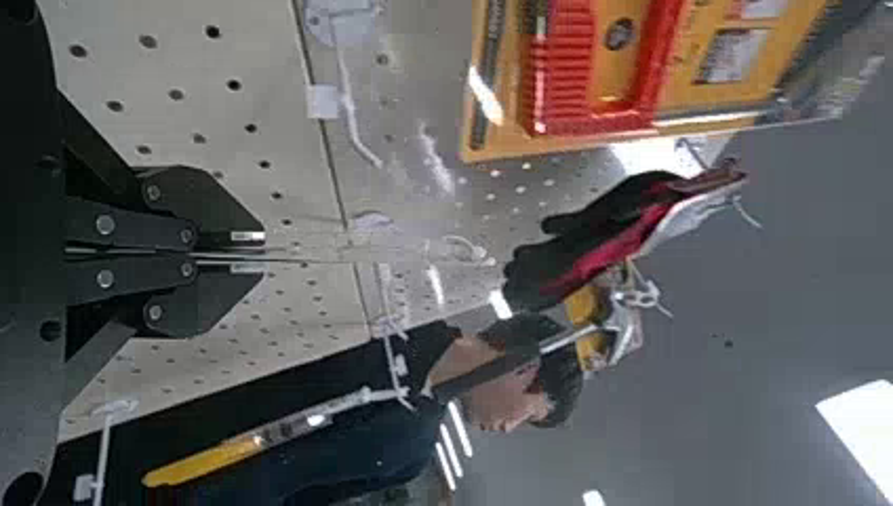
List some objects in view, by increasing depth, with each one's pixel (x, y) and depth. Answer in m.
- red and yellow tool package: [544, 76]; 0.195 m
- red and black work glove: [584, 243]; 0.344 m
- yellow handled tool: [222, 456]; 0.415 m
- white metal peg hook: [649, 298]; 0.552 m

